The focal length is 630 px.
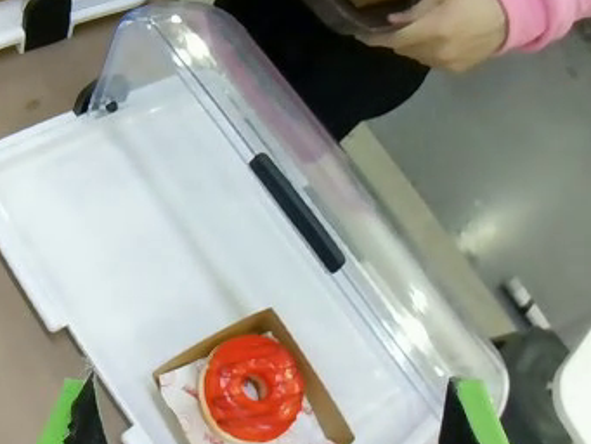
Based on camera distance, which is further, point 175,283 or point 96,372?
point 175,283

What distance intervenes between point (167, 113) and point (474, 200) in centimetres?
178.4

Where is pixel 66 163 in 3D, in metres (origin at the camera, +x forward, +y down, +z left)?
(0.562, -0.055, 0.215)

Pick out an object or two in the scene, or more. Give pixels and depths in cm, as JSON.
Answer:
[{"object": "red donut", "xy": [253, 389], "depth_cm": 52.1}]

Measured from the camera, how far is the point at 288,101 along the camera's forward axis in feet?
1.57

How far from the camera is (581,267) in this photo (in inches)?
93.58

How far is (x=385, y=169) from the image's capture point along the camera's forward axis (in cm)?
210.4

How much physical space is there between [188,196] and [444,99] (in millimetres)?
2001

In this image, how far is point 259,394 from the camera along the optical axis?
1.708ft

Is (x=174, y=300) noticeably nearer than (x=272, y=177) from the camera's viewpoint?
No

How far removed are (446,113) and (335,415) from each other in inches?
79.52

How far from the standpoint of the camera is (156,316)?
1.769 feet

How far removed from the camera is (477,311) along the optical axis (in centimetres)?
199.5

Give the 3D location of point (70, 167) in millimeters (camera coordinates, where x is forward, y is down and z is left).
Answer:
(562, -51, 211)

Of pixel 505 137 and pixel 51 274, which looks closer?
pixel 51 274

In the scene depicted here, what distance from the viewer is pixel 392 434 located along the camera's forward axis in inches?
22.76

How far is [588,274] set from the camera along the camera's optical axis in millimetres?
2383

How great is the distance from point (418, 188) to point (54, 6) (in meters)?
1.70
